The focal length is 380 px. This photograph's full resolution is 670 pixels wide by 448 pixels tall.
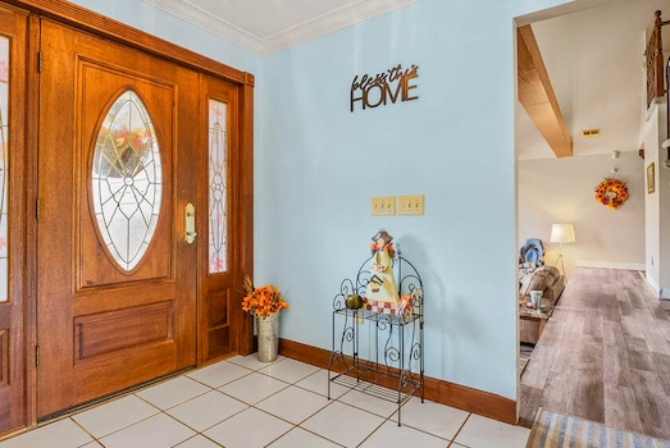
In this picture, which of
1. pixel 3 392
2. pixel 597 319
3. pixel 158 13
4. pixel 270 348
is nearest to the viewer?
pixel 3 392

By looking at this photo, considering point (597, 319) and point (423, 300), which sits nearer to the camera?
point (423, 300)

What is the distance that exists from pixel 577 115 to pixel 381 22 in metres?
6.46

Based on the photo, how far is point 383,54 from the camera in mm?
2564

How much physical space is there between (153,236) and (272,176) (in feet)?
3.44

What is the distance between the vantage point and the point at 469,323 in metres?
2.26

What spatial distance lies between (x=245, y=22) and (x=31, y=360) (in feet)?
8.35

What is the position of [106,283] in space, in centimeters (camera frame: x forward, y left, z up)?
(226, 137, -36)

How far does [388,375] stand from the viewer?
8.25 feet

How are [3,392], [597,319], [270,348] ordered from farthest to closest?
[597,319]
[270,348]
[3,392]

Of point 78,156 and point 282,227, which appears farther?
point 282,227

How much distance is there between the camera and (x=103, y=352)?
7.41 feet

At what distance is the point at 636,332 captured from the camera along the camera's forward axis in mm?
3915

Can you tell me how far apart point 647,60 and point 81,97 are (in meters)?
7.30

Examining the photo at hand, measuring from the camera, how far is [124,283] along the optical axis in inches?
92.3

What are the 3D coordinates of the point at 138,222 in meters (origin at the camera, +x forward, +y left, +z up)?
(2.41, 1.25, 0.01)

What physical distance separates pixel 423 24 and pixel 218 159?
1.73 metres

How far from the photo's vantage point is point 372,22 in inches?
102

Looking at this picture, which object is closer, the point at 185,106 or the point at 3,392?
the point at 3,392

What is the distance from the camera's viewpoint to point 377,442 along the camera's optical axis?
6.28 feet

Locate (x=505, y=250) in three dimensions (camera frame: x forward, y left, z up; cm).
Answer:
(213, -94, -14)

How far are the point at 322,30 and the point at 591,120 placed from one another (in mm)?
6842

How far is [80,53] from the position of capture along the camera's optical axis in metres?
2.13
